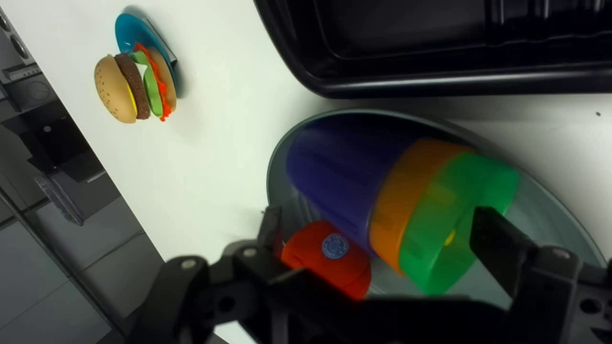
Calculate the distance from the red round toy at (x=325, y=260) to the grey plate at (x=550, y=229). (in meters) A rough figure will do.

About 0.16 m

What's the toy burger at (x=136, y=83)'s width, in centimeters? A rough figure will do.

About 7 cm

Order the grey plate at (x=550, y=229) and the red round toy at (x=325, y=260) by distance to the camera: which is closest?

The grey plate

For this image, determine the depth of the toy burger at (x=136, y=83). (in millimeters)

About 339 mm

